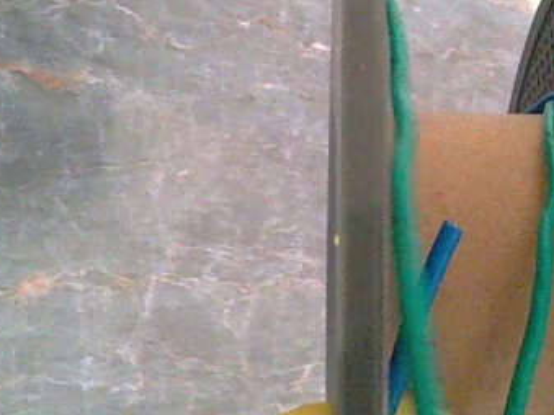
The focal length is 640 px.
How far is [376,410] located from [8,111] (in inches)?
11.29

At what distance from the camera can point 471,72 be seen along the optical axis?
0.489m

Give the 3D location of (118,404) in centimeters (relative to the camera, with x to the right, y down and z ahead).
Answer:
(-8.6, 10.8, 36.8)

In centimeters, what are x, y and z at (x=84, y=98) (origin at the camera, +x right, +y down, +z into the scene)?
(-9.2, -5.3, 32.3)

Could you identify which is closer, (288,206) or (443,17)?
(288,206)

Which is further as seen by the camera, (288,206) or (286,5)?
(288,206)

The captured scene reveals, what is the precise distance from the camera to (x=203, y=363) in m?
0.395

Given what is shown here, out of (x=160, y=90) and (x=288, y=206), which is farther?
(x=288, y=206)

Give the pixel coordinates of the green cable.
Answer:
(548, 276)

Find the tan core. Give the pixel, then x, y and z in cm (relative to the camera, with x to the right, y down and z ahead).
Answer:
(492, 211), at (4.0, 0.1, 11.6)

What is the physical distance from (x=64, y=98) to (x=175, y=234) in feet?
0.308

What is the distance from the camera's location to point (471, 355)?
0.113 m

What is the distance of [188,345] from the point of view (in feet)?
1.268

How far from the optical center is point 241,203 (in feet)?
1.270

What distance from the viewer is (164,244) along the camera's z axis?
36.4cm

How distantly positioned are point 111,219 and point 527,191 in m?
0.262

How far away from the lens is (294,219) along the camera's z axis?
1.360ft

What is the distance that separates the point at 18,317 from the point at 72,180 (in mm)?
71

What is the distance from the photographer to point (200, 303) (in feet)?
1.264
